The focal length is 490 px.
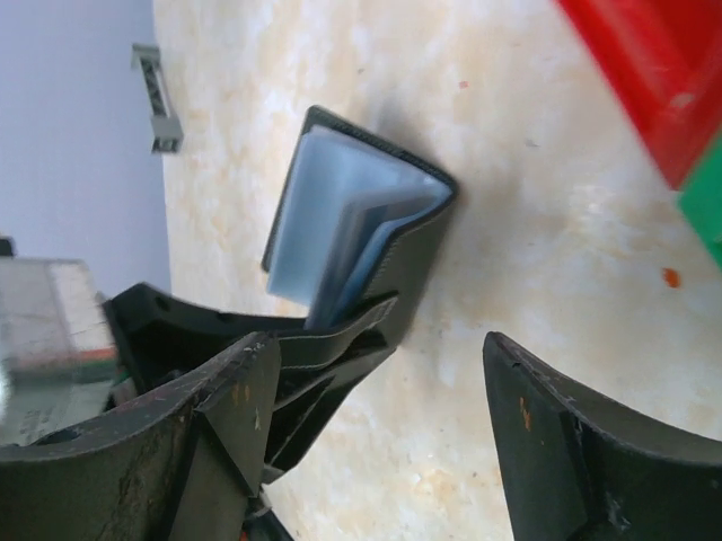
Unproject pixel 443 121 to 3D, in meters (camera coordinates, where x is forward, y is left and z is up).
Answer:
(0.233, -0.040, 0.072)

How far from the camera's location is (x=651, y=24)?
11.1 centimetres

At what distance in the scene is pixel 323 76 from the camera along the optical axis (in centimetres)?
31.7

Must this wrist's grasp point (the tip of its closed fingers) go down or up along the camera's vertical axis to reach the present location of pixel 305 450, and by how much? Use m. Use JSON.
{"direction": "down", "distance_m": 0.069}

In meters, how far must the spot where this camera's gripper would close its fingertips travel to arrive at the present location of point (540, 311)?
0.09

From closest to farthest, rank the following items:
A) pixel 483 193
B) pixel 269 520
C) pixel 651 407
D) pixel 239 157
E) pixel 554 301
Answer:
pixel 651 407 → pixel 554 301 → pixel 483 193 → pixel 239 157 → pixel 269 520

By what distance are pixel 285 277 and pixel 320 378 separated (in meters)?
0.08

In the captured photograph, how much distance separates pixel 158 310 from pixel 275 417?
6.6 cm

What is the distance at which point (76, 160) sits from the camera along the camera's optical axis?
0.65 metres

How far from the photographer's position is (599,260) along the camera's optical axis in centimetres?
17.5

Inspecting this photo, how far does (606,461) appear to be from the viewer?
0.07 meters

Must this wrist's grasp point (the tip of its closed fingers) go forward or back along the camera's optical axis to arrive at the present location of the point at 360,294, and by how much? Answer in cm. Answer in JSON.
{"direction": "forward", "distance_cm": 6.1}

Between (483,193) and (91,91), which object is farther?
(91,91)

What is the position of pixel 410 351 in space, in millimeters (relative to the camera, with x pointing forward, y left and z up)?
(275, -28, -46)

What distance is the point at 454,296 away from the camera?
241 mm

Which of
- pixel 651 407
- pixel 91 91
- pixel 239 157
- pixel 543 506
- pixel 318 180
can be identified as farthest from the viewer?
pixel 91 91

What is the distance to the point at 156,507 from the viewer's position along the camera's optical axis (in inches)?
2.89

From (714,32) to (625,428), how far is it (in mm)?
102

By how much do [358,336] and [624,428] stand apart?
0.558ft

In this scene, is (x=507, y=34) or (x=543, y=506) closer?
(x=543, y=506)

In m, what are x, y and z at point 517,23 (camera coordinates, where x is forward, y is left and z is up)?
(0.193, -0.063, 0.100)

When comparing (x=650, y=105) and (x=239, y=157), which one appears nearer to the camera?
(x=650, y=105)

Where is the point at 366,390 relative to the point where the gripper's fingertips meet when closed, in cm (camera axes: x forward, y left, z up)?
(17.1, 0.1, -5.7)

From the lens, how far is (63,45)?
61.4 centimetres

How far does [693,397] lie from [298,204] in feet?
0.65

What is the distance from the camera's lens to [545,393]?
0.09 meters

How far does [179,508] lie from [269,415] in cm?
5.8
